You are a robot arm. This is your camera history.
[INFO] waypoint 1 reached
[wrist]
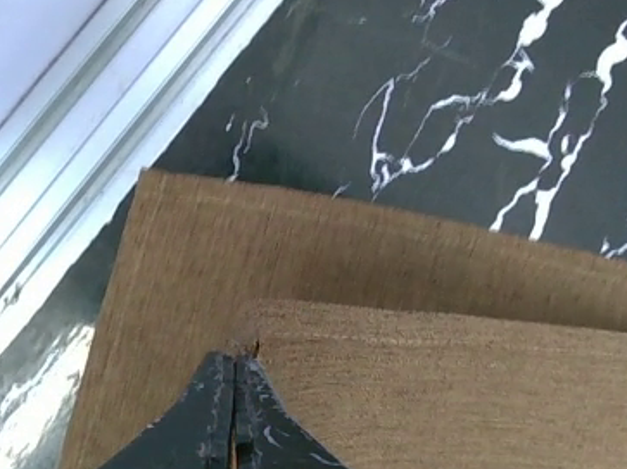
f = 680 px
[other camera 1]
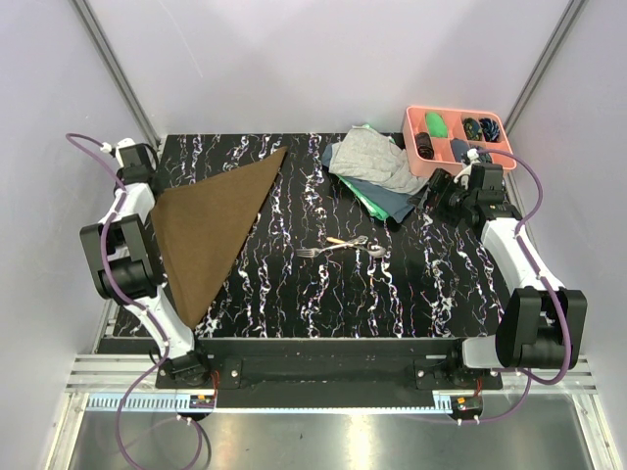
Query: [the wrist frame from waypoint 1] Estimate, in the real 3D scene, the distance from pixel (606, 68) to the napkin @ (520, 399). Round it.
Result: roughly 0.13 m
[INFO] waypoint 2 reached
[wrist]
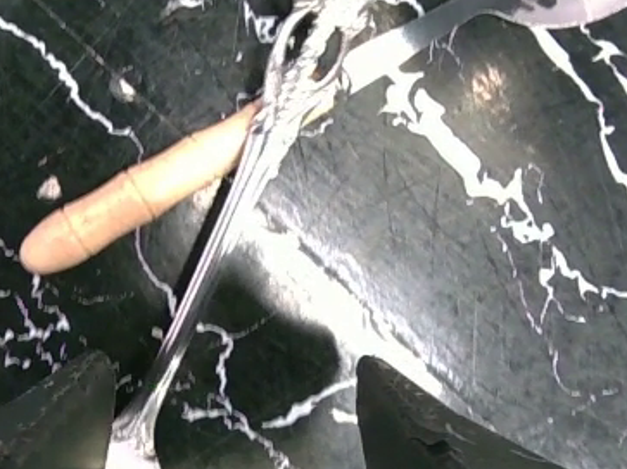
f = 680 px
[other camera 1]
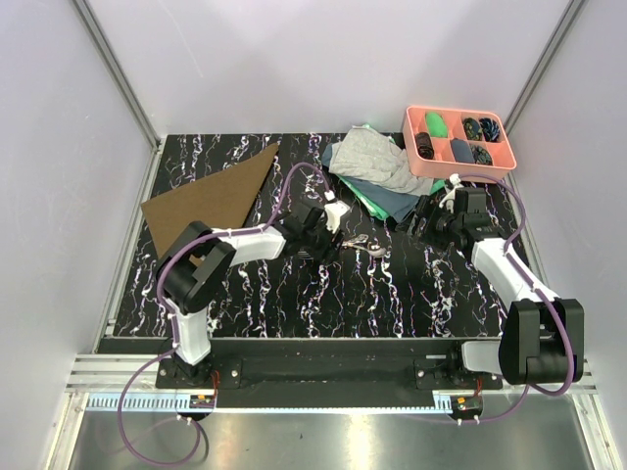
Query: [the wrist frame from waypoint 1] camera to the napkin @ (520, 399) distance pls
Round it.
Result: Looks like 0.25 m.
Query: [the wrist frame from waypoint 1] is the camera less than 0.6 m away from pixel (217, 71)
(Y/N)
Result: Y
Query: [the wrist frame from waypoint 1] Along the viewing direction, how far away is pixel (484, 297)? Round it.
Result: Its depth is about 0.26 m.
